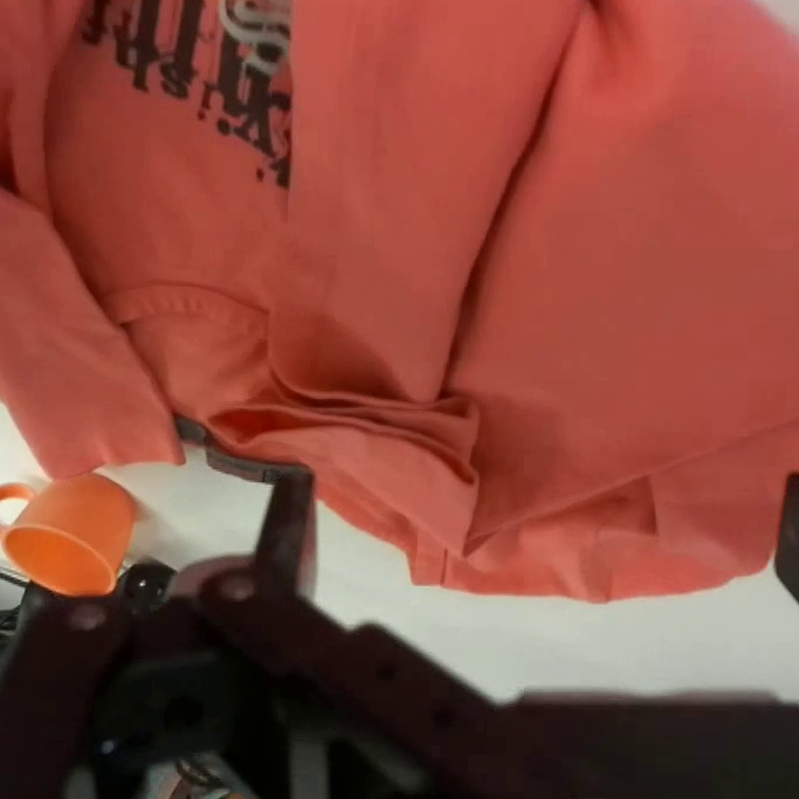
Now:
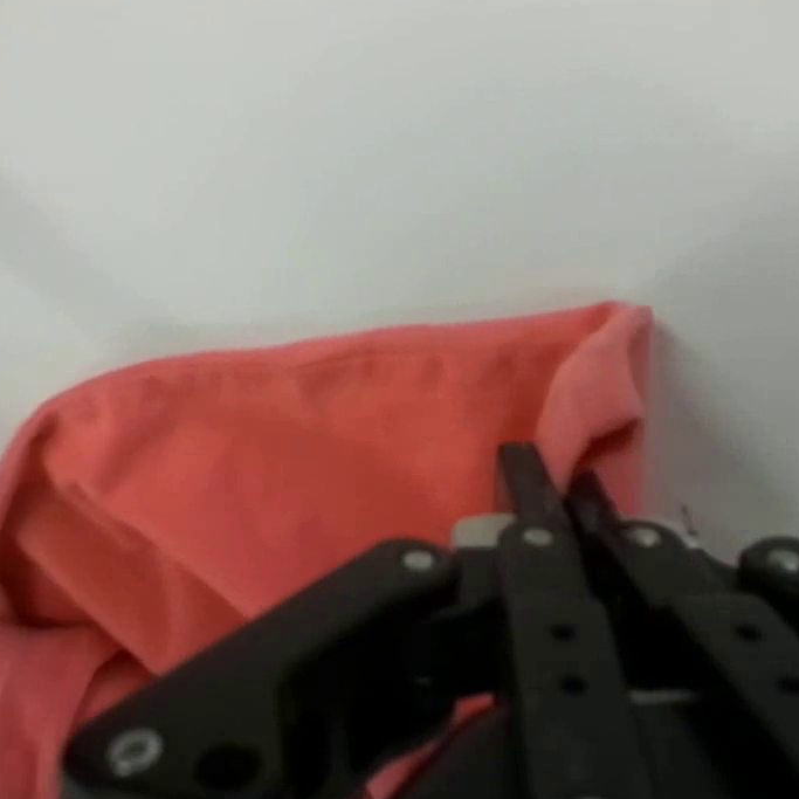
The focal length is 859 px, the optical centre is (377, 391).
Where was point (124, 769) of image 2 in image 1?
on the gripper
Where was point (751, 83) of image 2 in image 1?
out of view
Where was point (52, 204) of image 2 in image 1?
out of view
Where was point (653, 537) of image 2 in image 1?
on the gripper
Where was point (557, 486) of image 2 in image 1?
on the gripper
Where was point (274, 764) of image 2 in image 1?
on the gripper
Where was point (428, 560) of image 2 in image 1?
on the gripper
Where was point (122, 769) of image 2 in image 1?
on the gripper
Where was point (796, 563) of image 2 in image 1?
on the gripper
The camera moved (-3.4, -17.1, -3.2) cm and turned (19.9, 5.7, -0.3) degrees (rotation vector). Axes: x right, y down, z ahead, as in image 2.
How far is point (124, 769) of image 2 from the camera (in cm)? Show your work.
In image 1: it moves with the camera, so can't triangulate
Estimated depth ≈ 8.4 cm
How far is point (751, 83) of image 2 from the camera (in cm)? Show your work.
In image 1: out of view, so can't triangulate
Estimated depth ≈ 16.2 cm
